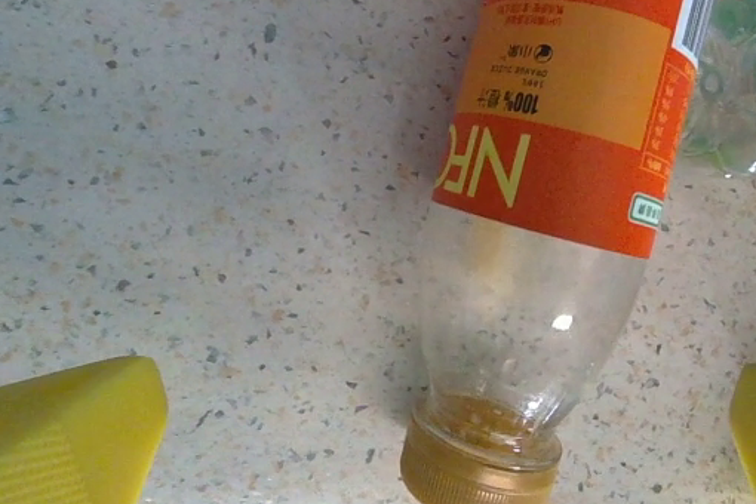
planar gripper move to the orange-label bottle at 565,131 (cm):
2.6 to the right, 2.4 up
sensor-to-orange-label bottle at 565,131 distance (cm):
12.7
